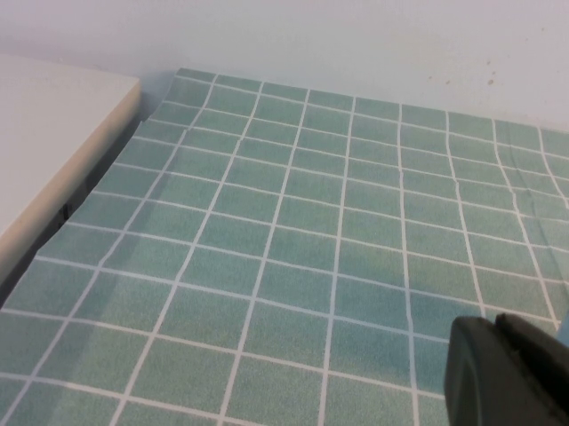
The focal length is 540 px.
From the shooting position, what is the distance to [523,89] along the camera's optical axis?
0.548 m

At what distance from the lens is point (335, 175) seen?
46.7 centimetres

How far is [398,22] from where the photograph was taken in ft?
1.708

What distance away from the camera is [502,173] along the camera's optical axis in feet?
1.632

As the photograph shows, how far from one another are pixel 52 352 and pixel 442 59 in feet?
1.435

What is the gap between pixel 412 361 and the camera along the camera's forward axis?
12.49 inches

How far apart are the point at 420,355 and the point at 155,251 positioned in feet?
0.603

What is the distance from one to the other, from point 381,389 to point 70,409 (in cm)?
16.2

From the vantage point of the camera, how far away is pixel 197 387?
0.289 m

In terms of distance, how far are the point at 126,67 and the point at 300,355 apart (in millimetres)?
403

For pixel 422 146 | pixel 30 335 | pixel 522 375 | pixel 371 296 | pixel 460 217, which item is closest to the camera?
pixel 522 375

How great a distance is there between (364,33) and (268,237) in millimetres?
255

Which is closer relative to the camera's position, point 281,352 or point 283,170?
point 281,352

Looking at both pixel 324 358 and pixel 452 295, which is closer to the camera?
pixel 324 358

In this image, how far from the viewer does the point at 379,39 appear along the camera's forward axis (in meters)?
0.533

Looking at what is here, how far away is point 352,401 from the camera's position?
29.2 centimetres

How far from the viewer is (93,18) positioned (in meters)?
0.552

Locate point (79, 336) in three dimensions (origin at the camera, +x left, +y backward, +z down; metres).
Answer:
(0.116, -0.306, 0.067)

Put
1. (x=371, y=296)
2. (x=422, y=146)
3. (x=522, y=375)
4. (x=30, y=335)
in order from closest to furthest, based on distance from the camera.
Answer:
(x=522, y=375) → (x=30, y=335) → (x=371, y=296) → (x=422, y=146)

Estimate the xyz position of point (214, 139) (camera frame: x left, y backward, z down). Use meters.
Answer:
(0.065, -0.490, -0.071)

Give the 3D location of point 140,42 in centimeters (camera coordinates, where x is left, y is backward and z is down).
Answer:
(15.1, -56.2, -18.2)

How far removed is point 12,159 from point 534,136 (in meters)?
0.485

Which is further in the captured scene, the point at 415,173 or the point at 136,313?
the point at 415,173
